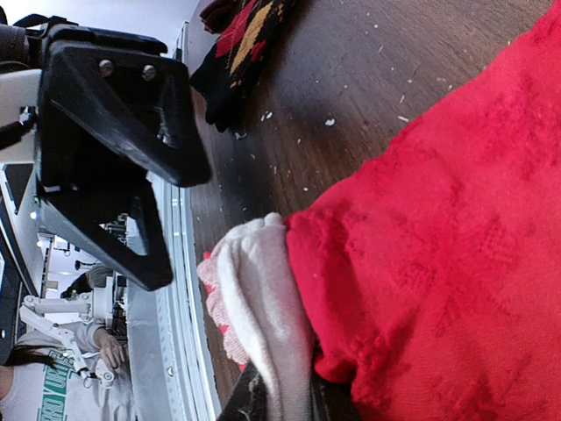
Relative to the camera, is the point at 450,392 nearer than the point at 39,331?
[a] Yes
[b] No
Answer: a
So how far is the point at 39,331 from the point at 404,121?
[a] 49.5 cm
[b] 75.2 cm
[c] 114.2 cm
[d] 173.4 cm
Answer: c
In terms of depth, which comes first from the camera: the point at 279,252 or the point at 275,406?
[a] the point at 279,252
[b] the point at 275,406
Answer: b
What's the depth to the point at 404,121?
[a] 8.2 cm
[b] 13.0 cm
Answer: a
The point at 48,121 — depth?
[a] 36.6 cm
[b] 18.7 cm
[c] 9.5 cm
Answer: c
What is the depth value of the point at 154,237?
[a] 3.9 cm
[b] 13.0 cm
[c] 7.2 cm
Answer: b
